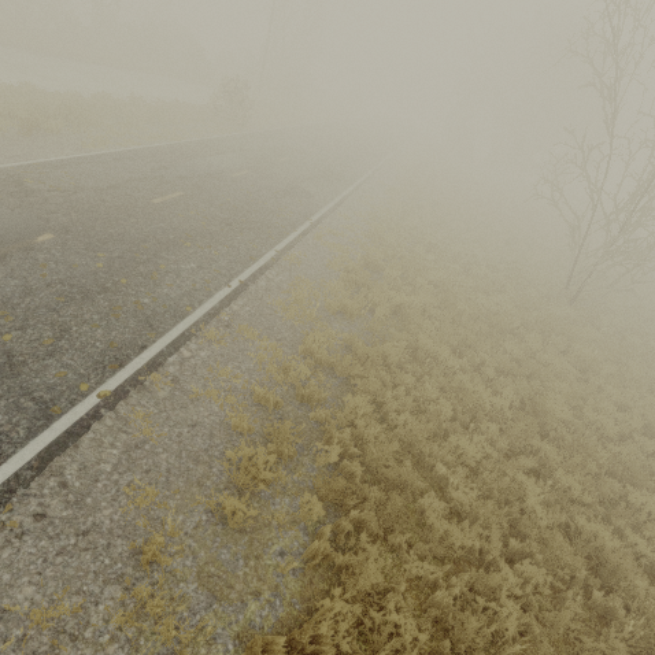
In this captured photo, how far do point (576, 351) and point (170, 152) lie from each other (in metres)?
15.9

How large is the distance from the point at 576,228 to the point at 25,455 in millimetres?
18461

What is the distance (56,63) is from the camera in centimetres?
2653

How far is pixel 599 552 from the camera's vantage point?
6.79 m

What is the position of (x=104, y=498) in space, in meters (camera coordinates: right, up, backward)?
(-2.66, -2.02, -5.19)

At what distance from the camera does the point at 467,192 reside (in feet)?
103

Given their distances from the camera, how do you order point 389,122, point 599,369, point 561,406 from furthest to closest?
point 389,122
point 599,369
point 561,406

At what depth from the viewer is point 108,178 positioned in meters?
12.6

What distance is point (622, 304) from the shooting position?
19.1 metres

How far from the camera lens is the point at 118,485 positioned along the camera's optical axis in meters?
5.37

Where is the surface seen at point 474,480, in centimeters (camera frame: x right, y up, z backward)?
(243, -252, -740)

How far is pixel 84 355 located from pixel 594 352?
46.0 ft

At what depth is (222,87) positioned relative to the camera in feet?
82.9

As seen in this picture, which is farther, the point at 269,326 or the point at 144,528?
the point at 269,326

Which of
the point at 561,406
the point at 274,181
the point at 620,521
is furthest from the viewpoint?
the point at 274,181

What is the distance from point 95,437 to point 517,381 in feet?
28.4

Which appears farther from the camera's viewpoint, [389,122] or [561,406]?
[389,122]

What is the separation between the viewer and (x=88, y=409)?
596 cm

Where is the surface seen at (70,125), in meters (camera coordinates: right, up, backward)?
(-9.89, 7.79, -16.43)

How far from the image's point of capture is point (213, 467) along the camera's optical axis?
6.02m

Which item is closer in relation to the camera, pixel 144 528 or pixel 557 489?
pixel 144 528

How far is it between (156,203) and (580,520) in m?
12.0
